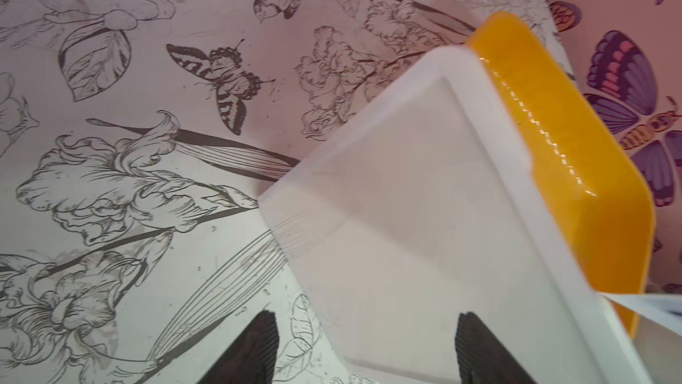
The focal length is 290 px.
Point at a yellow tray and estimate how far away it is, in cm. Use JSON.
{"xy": [587, 176], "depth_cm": 45.1}
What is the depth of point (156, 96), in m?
0.255
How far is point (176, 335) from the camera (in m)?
0.224
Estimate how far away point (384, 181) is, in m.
0.154
